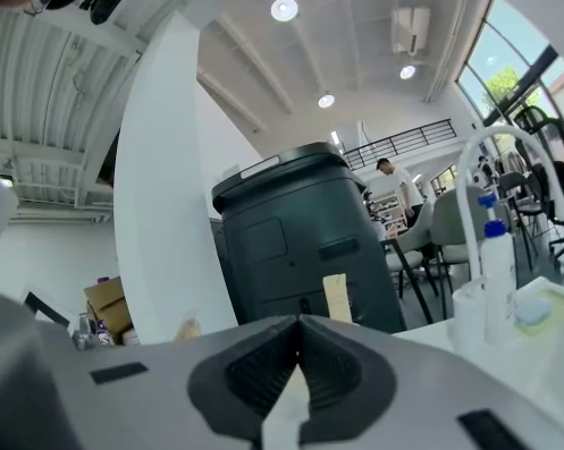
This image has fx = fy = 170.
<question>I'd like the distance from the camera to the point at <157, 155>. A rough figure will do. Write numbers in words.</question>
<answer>forty-three centimetres</answer>
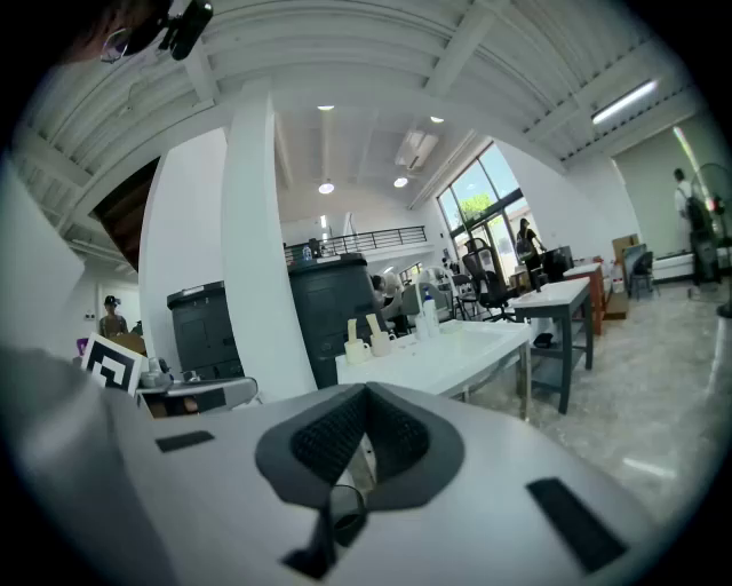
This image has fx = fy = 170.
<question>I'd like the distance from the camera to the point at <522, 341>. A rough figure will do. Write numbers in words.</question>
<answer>forty-nine centimetres</answer>
